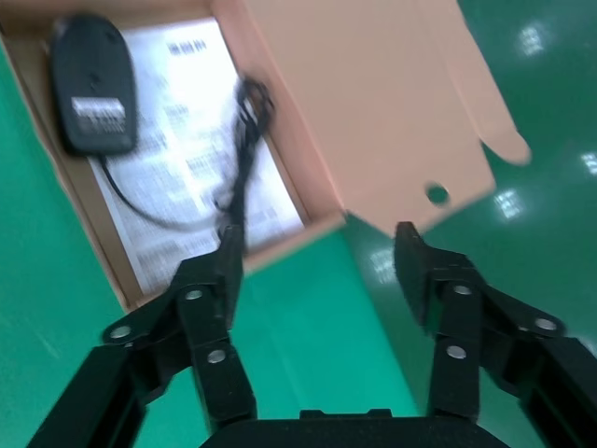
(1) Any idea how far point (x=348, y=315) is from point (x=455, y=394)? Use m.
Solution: 0.303 m or so.
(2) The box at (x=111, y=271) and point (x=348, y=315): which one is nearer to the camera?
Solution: The box at (x=111, y=271) is the nearer one.
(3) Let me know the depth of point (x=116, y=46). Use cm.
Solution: It's about 30.4 cm away.
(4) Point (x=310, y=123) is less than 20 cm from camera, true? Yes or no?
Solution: No
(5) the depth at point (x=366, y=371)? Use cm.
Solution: It's about 37.4 cm away.
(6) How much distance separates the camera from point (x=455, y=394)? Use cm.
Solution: 8.0 cm or so.
